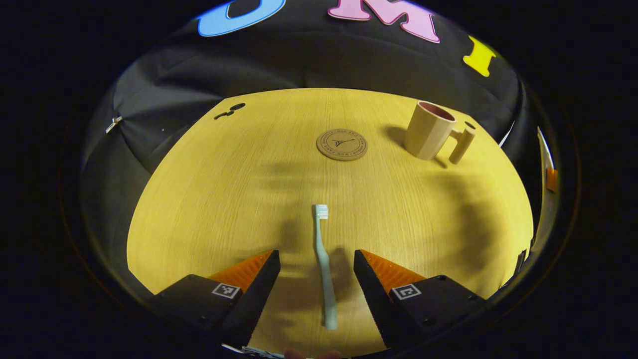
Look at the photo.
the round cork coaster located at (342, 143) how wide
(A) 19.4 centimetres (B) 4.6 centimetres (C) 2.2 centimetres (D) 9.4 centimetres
D
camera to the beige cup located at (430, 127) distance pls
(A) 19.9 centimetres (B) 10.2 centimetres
A
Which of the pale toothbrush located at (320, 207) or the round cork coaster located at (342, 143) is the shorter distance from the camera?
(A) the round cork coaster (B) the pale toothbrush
B
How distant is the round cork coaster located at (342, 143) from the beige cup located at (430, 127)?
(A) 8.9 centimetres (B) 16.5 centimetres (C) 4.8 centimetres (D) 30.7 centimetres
B
